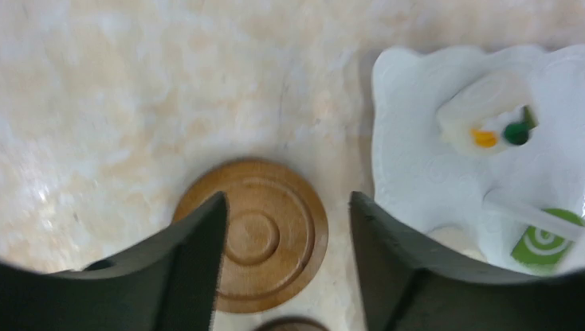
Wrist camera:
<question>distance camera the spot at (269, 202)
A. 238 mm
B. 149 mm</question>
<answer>A</answer>
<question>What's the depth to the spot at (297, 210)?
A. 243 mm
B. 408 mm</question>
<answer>A</answer>
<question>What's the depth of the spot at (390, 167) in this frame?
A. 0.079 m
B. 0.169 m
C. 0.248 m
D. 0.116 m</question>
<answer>C</answer>
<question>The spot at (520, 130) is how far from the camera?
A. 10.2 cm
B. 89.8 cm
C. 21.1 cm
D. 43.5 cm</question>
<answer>C</answer>
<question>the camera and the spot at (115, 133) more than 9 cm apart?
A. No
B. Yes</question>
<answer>B</answer>
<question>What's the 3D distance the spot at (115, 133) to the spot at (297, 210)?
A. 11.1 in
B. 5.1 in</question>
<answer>B</answer>
